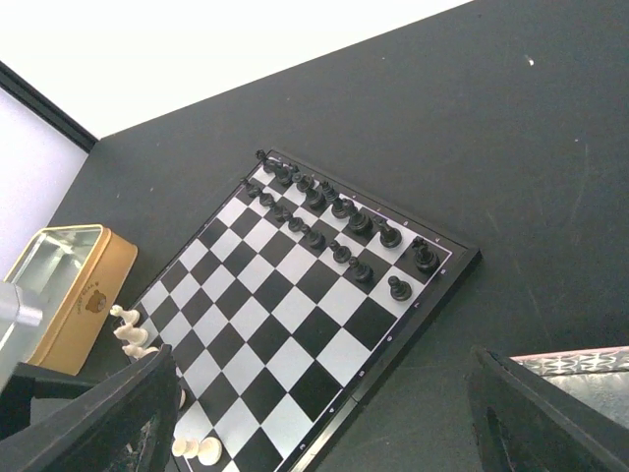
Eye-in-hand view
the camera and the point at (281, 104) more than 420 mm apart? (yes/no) Yes.
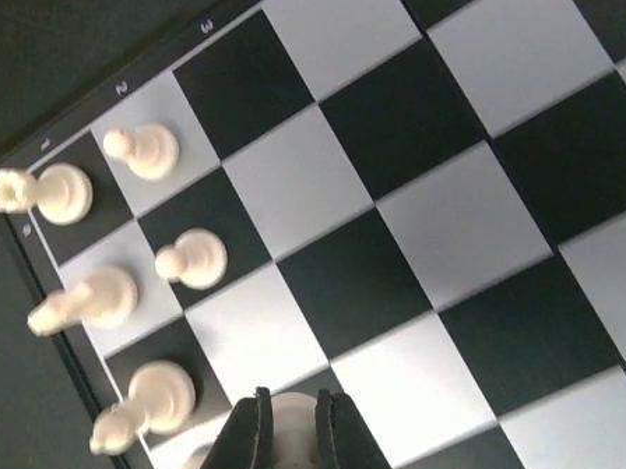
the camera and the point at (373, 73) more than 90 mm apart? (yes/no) Yes.
